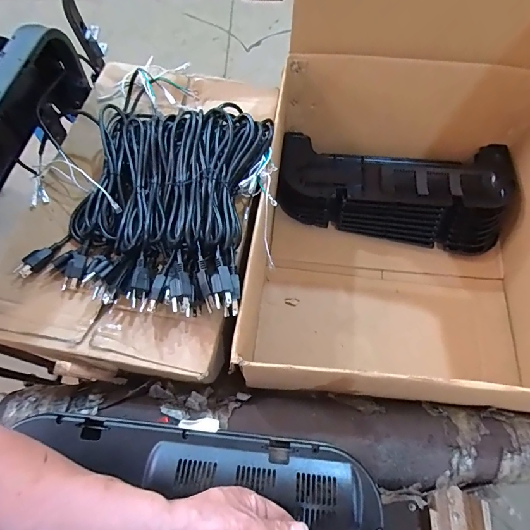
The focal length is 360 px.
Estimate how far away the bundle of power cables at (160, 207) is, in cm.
55.8
